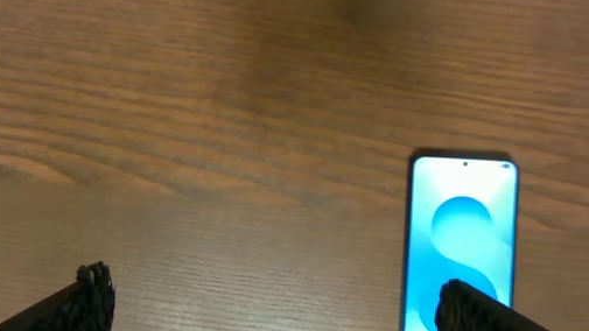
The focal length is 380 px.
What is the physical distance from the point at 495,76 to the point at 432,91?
0.156 feet

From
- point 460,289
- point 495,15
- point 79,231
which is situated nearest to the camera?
point 460,289

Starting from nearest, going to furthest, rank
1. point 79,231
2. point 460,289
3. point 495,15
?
point 460,289 → point 79,231 → point 495,15

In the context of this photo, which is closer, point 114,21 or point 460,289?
point 460,289

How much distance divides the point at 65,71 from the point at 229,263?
0.594ft

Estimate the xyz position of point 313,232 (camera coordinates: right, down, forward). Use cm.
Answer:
(1.3, 4.8, 27.0)

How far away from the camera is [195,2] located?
0.886ft

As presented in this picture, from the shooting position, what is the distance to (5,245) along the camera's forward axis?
0.844 ft

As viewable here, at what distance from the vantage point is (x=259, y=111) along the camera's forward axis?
0.270m

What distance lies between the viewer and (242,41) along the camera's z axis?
0.890 ft

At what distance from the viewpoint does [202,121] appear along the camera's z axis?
0.879 feet

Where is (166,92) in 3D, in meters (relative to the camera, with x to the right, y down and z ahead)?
(-0.092, -0.052, 0.267)

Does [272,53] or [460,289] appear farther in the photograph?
[272,53]

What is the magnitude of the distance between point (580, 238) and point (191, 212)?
280mm

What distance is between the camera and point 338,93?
0.274m

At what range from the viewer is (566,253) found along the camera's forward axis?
281mm

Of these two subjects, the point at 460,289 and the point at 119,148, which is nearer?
the point at 460,289

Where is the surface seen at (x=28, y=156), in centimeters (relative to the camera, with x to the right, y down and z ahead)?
(-19.1, -0.6, 26.0)

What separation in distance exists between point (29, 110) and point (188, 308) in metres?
0.182

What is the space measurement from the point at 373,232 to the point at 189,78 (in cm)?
17.1

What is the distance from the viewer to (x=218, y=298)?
0.870ft

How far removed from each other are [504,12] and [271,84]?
0.583 ft

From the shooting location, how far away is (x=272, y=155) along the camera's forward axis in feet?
0.886
